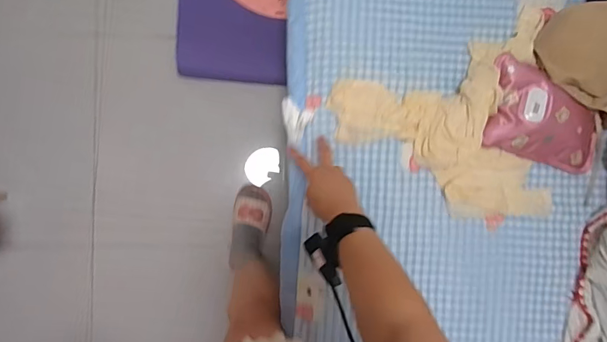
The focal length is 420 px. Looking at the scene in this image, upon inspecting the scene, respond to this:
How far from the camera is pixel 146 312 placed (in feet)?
4.040

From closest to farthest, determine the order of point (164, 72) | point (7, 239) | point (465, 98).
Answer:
1. point (465, 98)
2. point (7, 239)
3. point (164, 72)

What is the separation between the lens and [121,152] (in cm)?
123.7

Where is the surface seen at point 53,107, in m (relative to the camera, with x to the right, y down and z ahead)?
(-0.711, -0.179, 1.192)

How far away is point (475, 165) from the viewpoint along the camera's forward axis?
0.758m

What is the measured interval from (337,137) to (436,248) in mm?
276

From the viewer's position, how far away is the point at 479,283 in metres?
0.773

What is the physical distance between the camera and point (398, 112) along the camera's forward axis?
74.6 cm

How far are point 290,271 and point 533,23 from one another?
64.8 centimetres

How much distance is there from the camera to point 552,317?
0.790 meters

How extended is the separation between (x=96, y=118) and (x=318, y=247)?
904mm

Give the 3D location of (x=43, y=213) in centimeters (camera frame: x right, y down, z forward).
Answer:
(-73.4, 12.1, 118.2)

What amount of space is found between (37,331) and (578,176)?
139.6 cm

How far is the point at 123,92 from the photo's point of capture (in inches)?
49.25

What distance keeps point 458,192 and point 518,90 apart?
0.676 feet

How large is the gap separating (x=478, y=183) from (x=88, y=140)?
1.028 m

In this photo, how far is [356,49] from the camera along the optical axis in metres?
0.769

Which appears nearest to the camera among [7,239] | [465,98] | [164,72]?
[465,98]

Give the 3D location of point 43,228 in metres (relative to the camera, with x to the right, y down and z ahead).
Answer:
(-0.734, 0.161, 1.183)

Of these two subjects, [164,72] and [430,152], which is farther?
[164,72]

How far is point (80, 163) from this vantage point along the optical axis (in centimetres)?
118.6

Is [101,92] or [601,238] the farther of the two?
[101,92]
